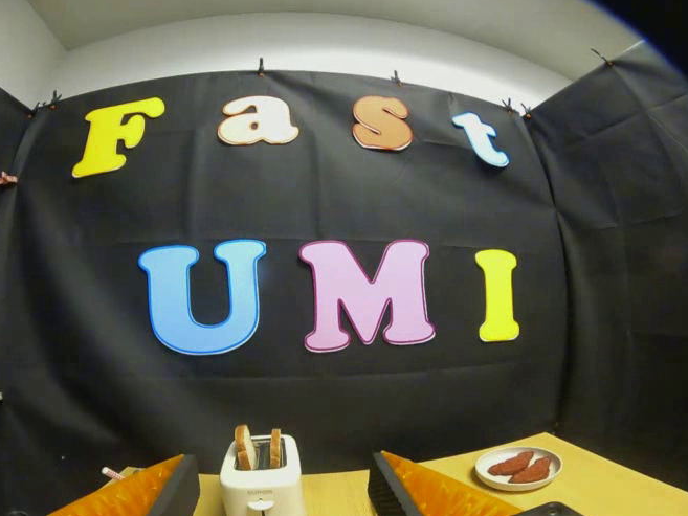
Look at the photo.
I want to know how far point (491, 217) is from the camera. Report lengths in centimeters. 102.2 centimeters
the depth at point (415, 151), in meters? 1.025 meters
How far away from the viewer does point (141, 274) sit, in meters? 0.710 meters
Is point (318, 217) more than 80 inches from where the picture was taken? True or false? False
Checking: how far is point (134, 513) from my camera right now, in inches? 2.4 inches
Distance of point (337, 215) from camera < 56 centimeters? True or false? False
